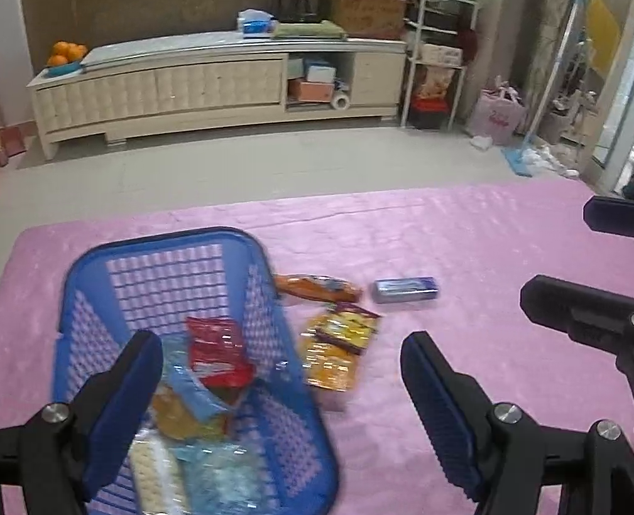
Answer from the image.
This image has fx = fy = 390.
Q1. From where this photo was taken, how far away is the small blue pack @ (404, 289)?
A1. Somewhere near 467 millimetres.

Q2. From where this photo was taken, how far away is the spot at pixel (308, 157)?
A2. Somewhere near 1533 millimetres.

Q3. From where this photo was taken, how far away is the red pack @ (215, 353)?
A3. Somewhere near 358 millimetres.

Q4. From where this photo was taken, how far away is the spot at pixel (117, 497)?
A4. Somewhere near 233 millimetres.

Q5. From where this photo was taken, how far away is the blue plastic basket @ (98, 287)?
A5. Somewhere near 318 millimetres.

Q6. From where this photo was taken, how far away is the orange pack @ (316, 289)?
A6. Somewhere near 459 millimetres.

